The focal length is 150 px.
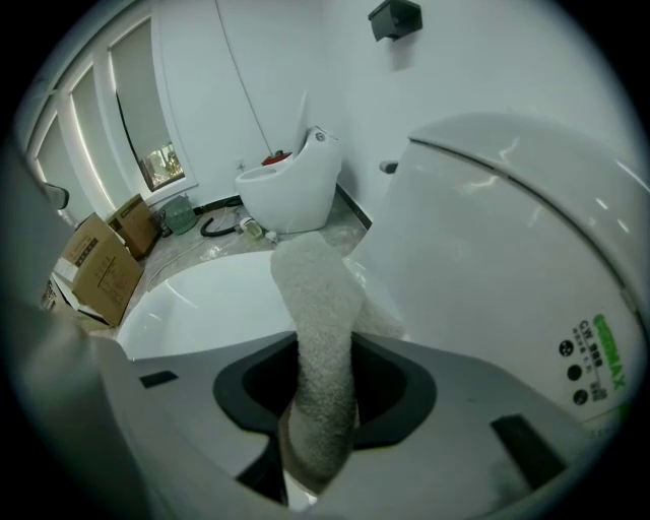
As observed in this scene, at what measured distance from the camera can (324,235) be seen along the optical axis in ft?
3.34

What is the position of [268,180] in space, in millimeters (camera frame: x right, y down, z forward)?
(-296, -384, 740)

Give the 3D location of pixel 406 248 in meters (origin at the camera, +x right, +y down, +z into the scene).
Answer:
(0.098, -0.005, 0.169)

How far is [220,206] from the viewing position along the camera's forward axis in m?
1.50

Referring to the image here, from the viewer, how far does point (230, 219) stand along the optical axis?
4.259 feet

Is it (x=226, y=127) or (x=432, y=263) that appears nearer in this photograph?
(x=432, y=263)

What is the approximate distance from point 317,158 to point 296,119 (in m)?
0.89

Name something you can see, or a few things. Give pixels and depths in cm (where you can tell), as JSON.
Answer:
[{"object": "toilet lid", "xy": [202, 300]}, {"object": "cloth", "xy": [311, 304], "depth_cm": 9.8}]

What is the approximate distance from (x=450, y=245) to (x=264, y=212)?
37.55 inches

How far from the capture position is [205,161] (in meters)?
1.18

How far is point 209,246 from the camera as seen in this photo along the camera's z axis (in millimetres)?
1032

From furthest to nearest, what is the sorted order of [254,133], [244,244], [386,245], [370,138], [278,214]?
1. [254,133]
2. [244,244]
3. [278,214]
4. [370,138]
5. [386,245]

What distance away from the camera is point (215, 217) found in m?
1.36

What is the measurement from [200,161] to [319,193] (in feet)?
4.60

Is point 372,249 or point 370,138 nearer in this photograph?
point 372,249

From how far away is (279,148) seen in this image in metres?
1.29

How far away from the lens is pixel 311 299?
0.10 metres

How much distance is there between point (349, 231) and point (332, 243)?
17.2 centimetres
